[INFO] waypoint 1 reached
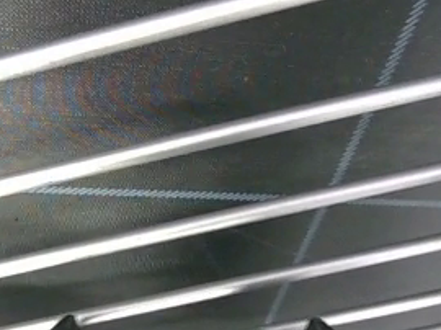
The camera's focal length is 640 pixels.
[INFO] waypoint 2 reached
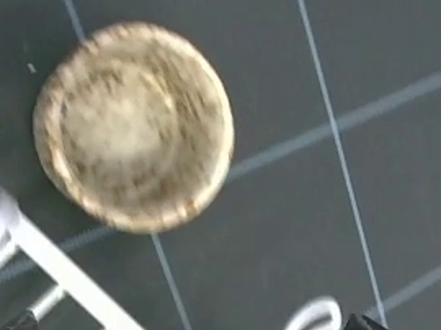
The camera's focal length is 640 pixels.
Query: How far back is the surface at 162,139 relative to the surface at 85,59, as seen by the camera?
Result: 1.8 in
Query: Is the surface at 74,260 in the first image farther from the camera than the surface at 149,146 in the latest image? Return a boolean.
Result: false
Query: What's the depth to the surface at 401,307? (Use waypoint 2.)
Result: 14.0 in
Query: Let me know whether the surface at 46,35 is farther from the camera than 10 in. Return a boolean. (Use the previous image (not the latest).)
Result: false
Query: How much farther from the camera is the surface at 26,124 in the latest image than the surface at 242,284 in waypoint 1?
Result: 1.4 in
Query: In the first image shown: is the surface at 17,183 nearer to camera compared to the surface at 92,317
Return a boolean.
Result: true
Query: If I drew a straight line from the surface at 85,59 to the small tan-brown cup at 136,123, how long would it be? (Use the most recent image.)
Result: 1.8 in
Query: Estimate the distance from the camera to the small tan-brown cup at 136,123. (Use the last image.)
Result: 10.7 in
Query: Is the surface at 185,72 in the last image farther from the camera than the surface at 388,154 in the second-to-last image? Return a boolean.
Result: true
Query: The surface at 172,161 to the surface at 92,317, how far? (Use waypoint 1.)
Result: 3.0 in
